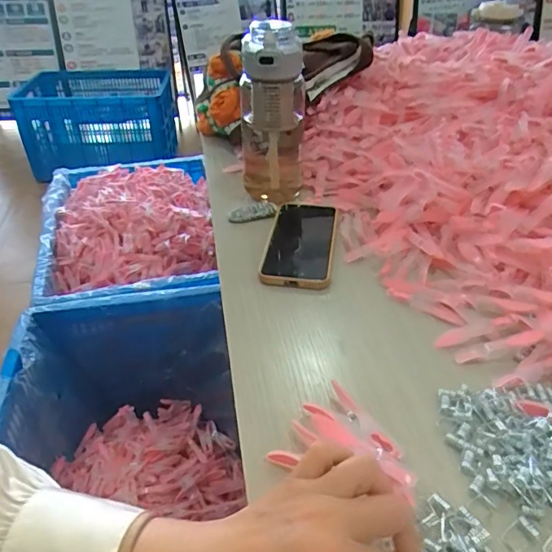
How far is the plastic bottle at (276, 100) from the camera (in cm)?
61.9
